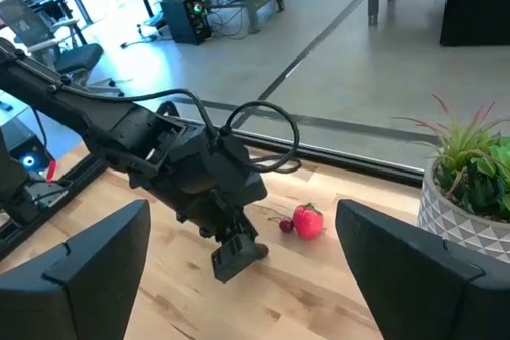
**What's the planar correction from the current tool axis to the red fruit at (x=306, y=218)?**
Right: 11.4 cm, down: 19.6 cm.

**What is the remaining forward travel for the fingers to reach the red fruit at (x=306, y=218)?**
31.9 cm.

